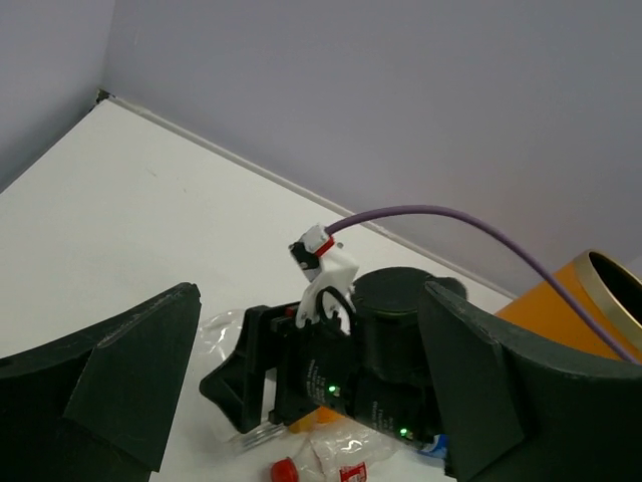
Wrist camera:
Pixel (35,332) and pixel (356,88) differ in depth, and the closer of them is pixel (35,332).
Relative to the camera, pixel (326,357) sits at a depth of 0.29 metres.
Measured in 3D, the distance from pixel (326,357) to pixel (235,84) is 0.57 metres.
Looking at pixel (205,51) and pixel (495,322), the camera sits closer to pixel (495,322).
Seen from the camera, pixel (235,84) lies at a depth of 0.70 metres.
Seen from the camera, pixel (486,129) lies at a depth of 0.73 metres.
